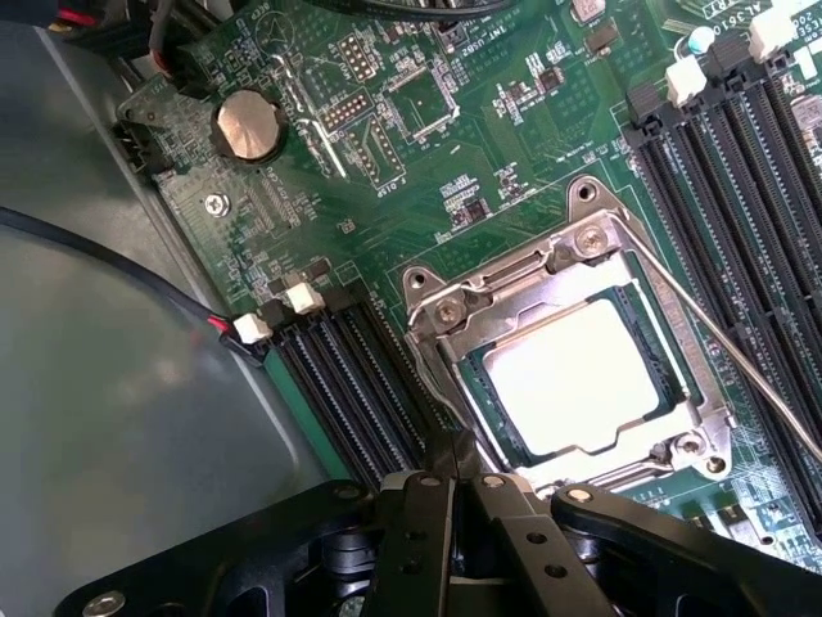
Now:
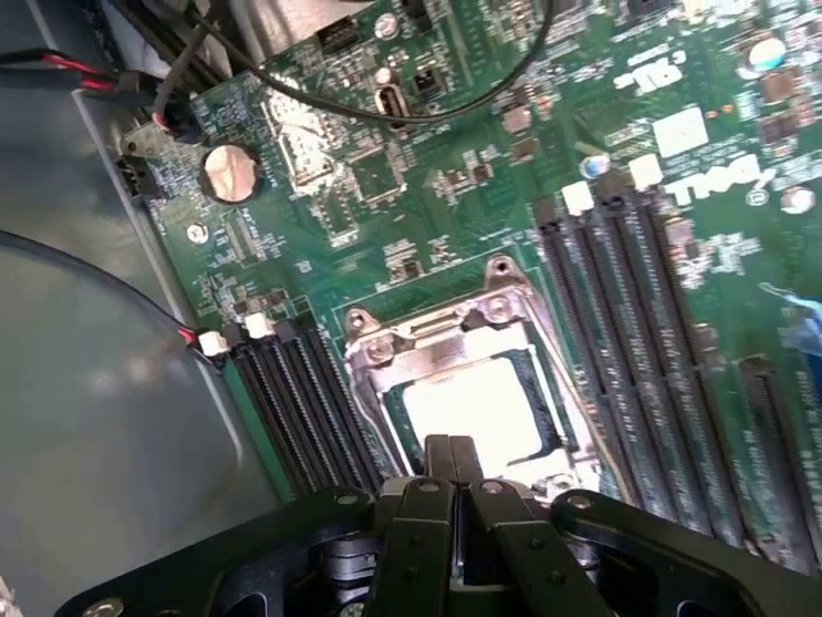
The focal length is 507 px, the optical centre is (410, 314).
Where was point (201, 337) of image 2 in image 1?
[236, 322]
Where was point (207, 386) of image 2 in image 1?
[247, 381]
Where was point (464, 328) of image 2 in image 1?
[549, 270]
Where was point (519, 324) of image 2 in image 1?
[618, 255]
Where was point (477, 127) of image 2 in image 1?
[538, 23]
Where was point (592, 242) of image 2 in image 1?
[699, 140]
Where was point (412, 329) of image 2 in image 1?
[486, 281]
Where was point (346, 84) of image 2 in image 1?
out of view
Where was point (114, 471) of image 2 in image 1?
[155, 488]
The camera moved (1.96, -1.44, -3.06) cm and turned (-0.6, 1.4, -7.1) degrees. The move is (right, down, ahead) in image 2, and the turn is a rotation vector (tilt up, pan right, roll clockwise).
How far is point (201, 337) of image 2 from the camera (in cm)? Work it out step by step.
In image 1: (236, 322)
Lens distortion: small
Without the rotation = (236, 322) rotated by (0.6, -1.4, 7.1) degrees = (223, 294)
Parallax in y = 294 - 337 = -43 px
Pixels from centre = 294 - 314 = -20 px
Depth = (focal length · move down - pixels from centre · move ahead) / parallax = (507 · (-1.44) - (-20) · (-3.06)) / (-43) = (-730.08 - 61.2) / (-43) = -791.28 / (-43) = 18.4 cm
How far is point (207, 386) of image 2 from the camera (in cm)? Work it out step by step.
In image 1: (247, 381)
Lens distortion: small
Without the rotation = (247, 381) rotated by (0.6, -1.4, 7.1) degrees = (227, 355)
Parallax in y = 355 - 386 = -31 px
Pixels from centre = 355 - 314 = 41 px
Depth = (focal length · move down - pixels from centre · move ahead) / parallax = (507 · (-1.44) - 41 · (-3.06)) / (-31) = (-730.08 - (-125.46)) / (-31) = -604.62 / (-31) = 19.5 cm
